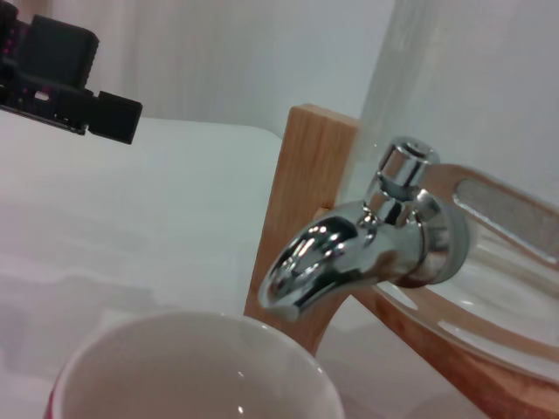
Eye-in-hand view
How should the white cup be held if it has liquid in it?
Keep it upright and level
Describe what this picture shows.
A white cup sits near a shiny metal spout attached to a clear container with wooden supports, with a black gripper part visible at the upper left.
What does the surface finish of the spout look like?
It has a smooth, shiny, mirror-like finish with bright reflections.
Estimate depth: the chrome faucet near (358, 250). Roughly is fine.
about 150 mm
